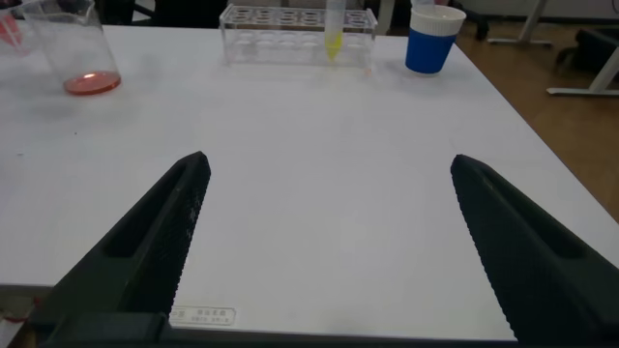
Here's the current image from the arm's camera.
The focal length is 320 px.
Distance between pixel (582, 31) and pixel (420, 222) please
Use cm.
293.2 centimeters or so.
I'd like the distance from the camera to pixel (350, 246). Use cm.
26.9 centimeters.
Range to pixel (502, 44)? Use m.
I'd estimate 2.659 meters.
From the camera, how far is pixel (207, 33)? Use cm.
I'd say 61.9 centimeters.
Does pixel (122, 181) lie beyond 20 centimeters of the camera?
yes
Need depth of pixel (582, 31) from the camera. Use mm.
2246 millimeters, roughly.
